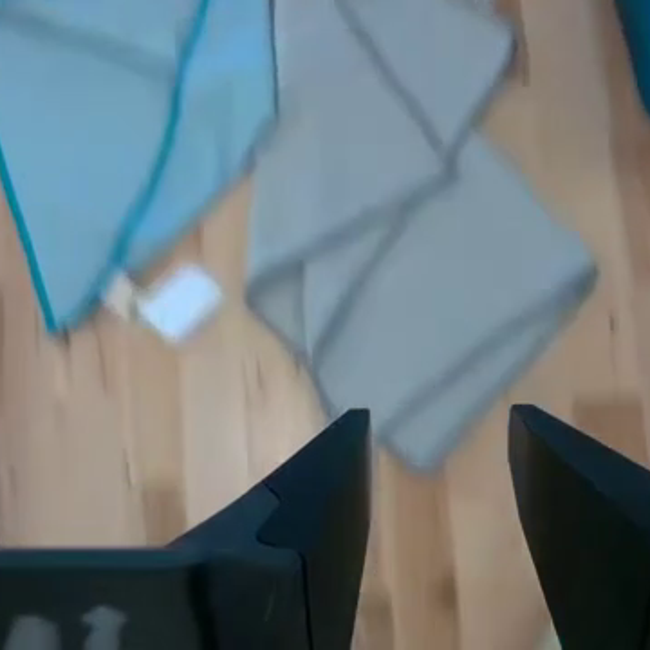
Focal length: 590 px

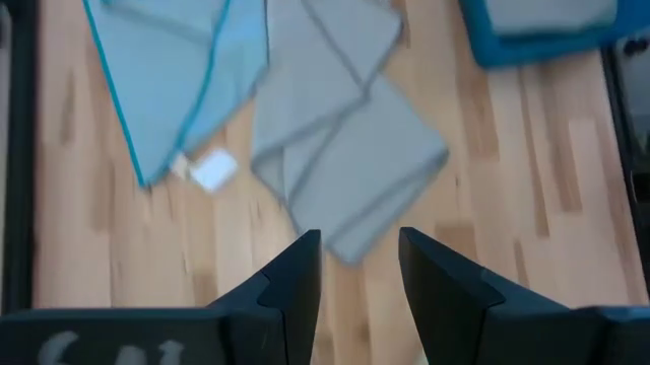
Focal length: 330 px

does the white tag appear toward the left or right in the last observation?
Left
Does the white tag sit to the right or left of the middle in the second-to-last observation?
Left
